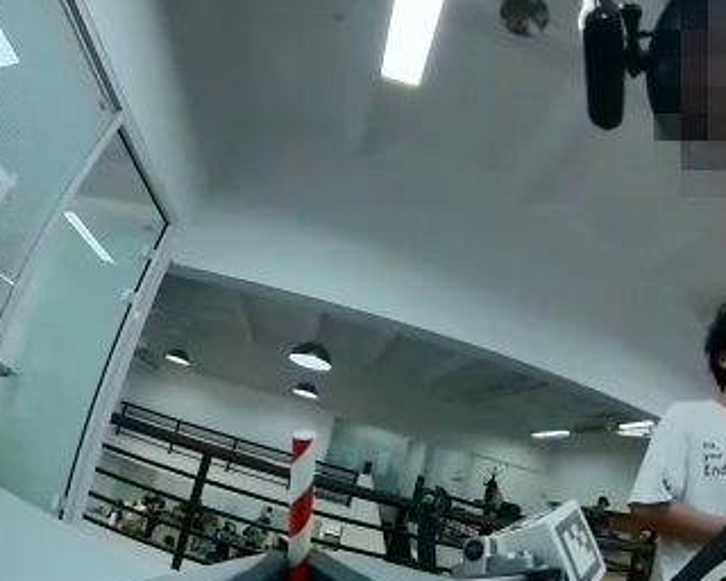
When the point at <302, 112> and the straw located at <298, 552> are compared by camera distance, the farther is the point at <302, 112>.
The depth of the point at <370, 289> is 2.46 m.
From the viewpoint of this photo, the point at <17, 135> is 0.87 m away.
